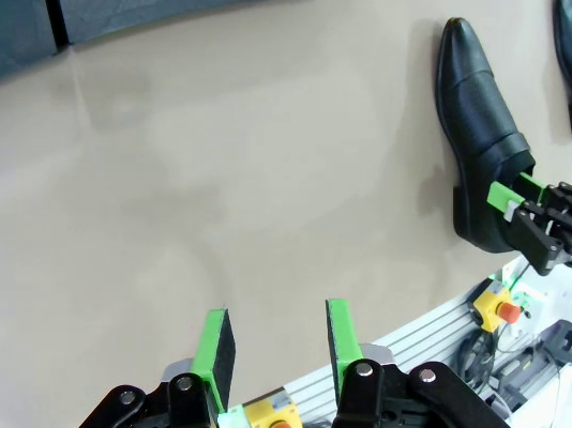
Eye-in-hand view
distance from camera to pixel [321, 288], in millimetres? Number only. 404
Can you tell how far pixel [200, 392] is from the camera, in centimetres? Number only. 9
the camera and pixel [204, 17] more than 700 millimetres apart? No.
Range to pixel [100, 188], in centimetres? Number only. 30
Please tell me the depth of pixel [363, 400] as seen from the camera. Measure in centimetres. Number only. 9
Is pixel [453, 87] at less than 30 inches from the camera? Yes.
